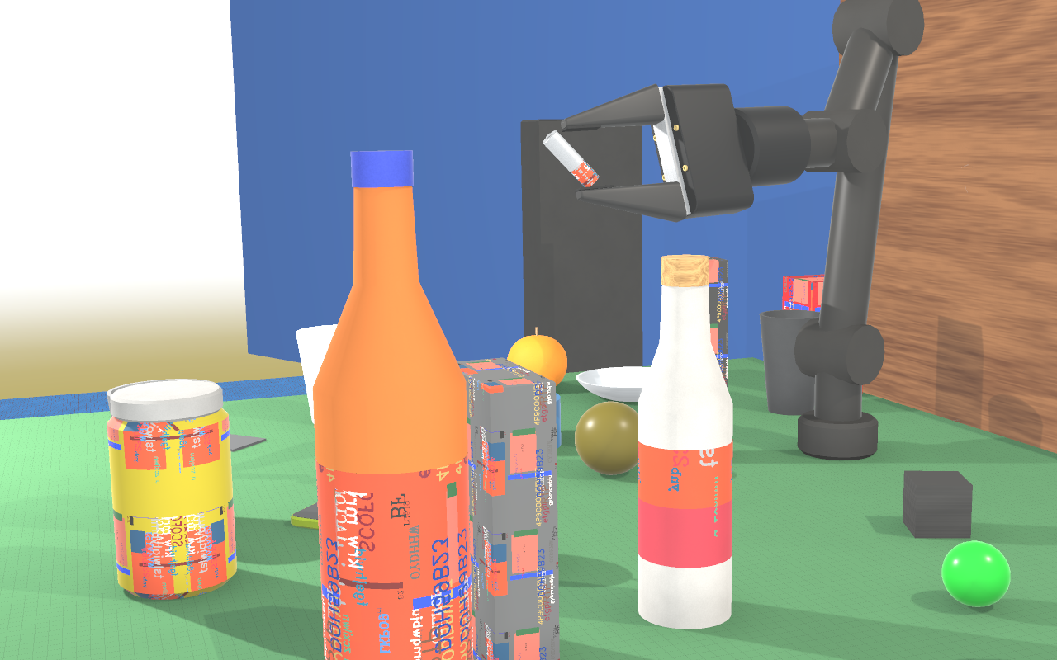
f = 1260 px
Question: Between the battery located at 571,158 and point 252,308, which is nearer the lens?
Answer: The battery located at 571,158.

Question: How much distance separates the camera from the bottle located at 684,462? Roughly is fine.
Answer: 0.77 m.

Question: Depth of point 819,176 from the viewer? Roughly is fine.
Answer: 3.88 m.

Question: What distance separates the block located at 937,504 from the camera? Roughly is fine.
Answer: 0.95 m.

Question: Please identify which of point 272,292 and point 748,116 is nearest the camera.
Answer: Point 748,116.

